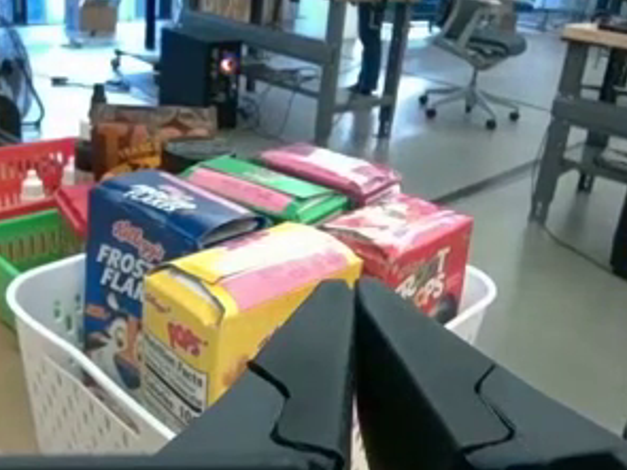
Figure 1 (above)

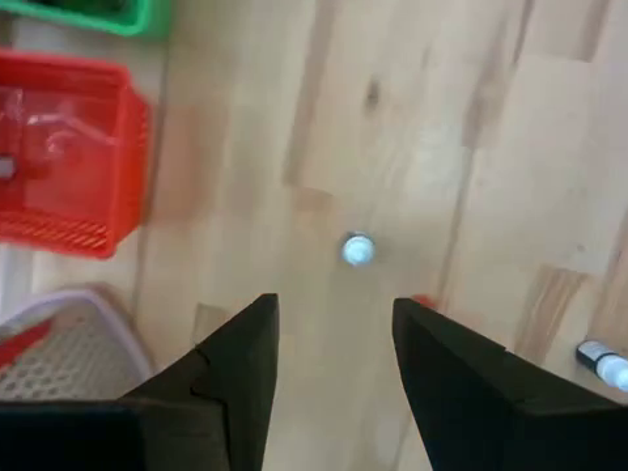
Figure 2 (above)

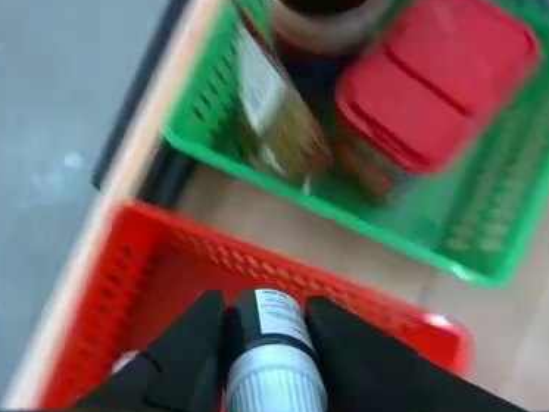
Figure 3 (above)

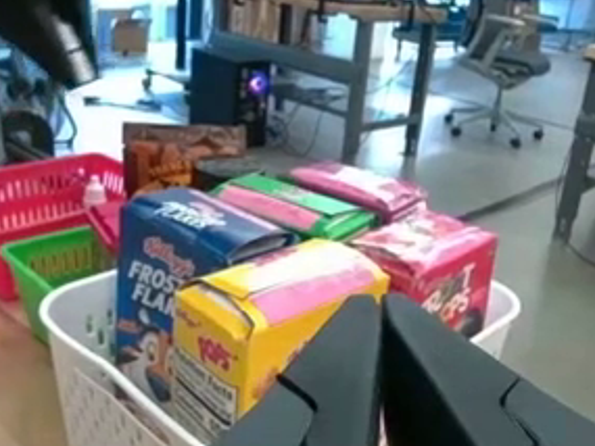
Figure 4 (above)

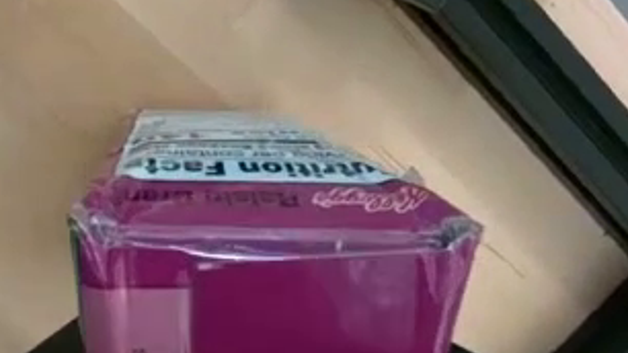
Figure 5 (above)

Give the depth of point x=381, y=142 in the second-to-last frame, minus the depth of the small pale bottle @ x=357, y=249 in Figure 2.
2.97 metres
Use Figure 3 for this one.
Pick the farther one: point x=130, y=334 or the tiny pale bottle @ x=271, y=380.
point x=130, y=334
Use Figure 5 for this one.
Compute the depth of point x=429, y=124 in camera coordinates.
0.21 metres
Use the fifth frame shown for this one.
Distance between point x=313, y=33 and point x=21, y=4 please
0.08 metres
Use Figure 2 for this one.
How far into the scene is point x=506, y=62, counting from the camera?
0.27 metres
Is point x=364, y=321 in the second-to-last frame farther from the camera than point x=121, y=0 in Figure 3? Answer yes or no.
no
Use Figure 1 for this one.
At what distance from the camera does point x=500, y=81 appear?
3.93 metres
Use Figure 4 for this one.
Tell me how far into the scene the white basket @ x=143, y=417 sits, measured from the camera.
0.24 metres
